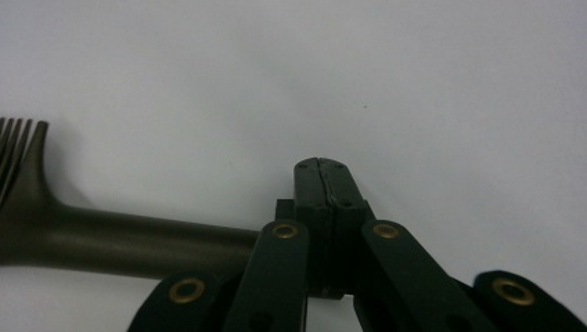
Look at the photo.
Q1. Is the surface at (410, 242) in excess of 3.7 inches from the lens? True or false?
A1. false

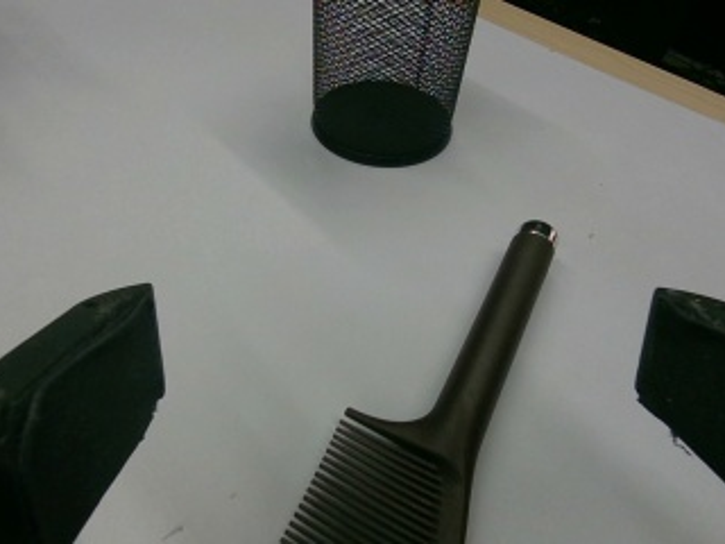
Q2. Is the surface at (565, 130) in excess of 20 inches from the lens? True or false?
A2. false

